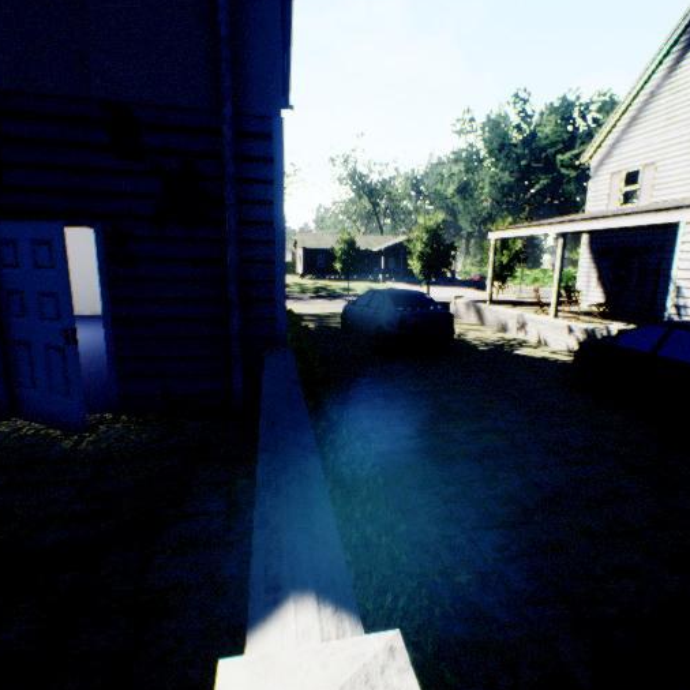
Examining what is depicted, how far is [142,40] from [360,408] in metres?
5.49

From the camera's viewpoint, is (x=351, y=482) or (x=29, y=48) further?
(x=29, y=48)

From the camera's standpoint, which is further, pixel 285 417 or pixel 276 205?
pixel 276 205

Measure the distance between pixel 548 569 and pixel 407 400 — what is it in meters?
4.47

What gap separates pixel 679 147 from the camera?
51.4ft

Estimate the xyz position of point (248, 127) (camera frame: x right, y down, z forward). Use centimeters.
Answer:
(-108, -247, 512)

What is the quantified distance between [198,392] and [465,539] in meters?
3.60

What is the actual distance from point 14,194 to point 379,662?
5765 mm

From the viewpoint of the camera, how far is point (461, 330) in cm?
1604

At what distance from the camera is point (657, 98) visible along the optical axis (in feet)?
54.5

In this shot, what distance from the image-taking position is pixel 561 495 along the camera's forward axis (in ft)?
14.9

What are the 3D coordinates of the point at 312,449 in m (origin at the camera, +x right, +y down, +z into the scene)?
(-0.19, 0.64, 2.65)

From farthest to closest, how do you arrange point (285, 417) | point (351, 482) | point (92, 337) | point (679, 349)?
point (92, 337) → point (679, 349) → point (351, 482) → point (285, 417)

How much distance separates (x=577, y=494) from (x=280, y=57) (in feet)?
19.2

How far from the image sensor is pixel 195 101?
16.4ft

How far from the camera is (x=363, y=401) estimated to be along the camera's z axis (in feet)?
25.2

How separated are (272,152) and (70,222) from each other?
7.68ft

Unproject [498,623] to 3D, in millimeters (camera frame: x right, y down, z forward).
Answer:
(1061, 1922, 2891)

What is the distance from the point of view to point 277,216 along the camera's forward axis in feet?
17.5

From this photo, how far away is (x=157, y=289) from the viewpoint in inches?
208

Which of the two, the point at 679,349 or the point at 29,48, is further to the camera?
the point at 679,349

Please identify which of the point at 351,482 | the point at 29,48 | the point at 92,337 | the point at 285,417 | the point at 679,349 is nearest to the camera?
the point at 285,417

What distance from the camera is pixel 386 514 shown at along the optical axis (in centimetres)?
346
